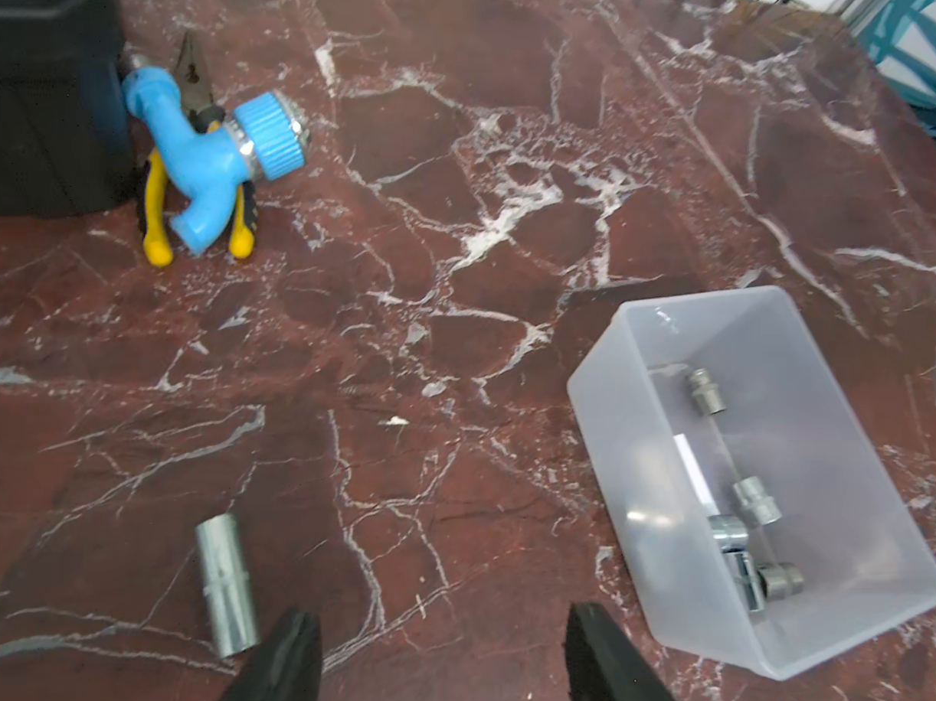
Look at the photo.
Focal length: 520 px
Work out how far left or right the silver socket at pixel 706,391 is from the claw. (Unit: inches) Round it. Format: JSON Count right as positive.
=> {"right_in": 6}
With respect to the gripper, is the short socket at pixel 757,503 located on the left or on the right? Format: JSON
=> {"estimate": "right"}
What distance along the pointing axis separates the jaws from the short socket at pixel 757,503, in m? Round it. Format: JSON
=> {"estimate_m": 0.14}
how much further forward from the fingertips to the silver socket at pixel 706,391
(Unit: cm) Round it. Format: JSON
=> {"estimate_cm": 19}
